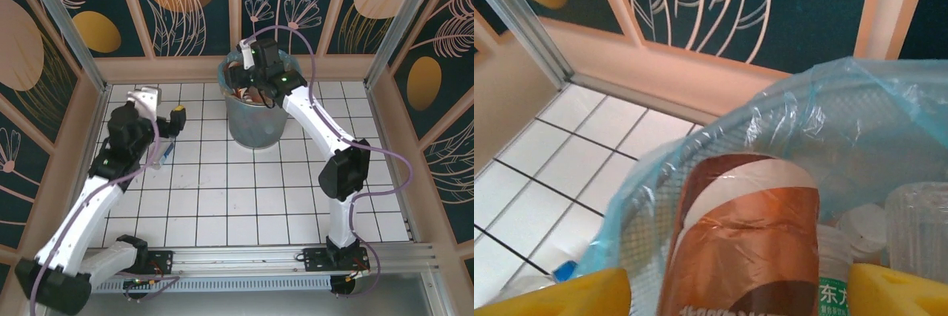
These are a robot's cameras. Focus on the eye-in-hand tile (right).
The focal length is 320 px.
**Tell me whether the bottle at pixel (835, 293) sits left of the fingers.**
No

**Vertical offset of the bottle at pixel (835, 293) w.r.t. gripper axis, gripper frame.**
1.9 inches down

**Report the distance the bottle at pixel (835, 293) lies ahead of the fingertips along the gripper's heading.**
About 1.5 inches

